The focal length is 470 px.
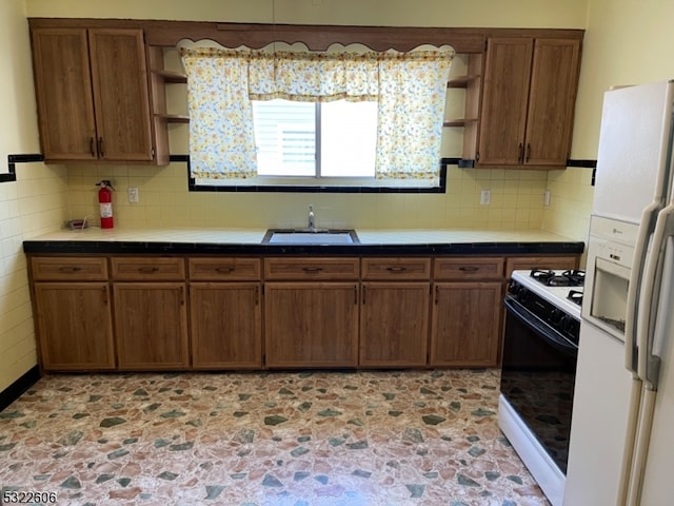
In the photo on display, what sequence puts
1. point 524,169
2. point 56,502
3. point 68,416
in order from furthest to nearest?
point 524,169 → point 68,416 → point 56,502

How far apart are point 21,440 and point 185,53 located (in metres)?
2.62

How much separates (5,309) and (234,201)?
1609mm

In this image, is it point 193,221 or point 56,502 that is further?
point 193,221

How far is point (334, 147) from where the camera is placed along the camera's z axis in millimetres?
3674

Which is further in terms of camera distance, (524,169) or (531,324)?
(524,169)

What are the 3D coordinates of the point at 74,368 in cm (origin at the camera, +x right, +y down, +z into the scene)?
(-176, 77, 317)

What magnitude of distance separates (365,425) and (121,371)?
5.69ft

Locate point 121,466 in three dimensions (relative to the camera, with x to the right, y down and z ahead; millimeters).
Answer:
(-1046, 1036, 2307)

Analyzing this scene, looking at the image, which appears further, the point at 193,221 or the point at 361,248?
the point at 193,221

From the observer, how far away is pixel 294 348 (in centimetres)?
320

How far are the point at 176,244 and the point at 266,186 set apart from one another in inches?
35.5

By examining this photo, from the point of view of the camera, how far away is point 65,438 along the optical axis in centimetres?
253

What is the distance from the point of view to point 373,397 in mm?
2973

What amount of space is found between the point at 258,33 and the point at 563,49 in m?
2.08

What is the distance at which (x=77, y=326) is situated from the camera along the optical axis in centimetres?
311

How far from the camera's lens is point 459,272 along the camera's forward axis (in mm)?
3172

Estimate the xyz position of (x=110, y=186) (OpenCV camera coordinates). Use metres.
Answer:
(-1.69, -0.50, 3.53)

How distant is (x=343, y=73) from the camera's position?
346cm

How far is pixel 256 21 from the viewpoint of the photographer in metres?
3.23

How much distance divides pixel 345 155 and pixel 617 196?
2406mm

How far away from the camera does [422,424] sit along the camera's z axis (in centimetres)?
270

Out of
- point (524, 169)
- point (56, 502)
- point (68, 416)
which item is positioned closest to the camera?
point (56, 502)
